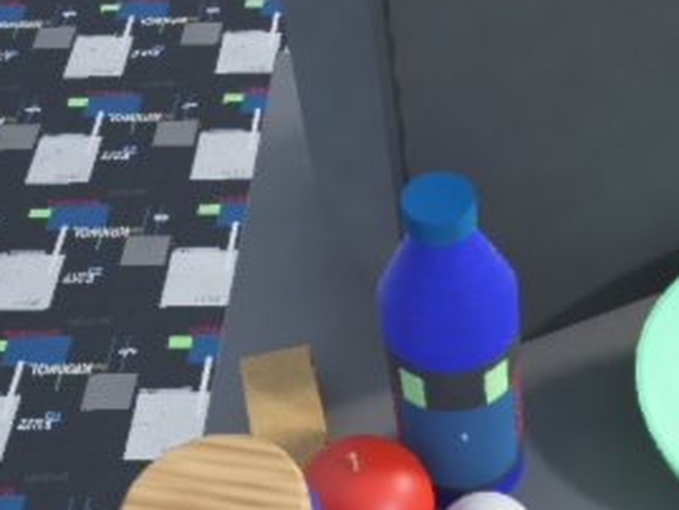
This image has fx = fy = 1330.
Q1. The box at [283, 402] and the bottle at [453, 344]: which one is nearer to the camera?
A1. The bottle

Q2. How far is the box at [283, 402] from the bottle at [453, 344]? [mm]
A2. Approx. 147 millimetres

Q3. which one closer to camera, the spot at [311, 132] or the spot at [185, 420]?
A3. The spot at [311, 132]

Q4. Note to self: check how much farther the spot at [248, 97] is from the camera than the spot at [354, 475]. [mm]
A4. Approx. 1768 millimetres

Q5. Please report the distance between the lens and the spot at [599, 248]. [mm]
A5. Approx. 678 millimetres

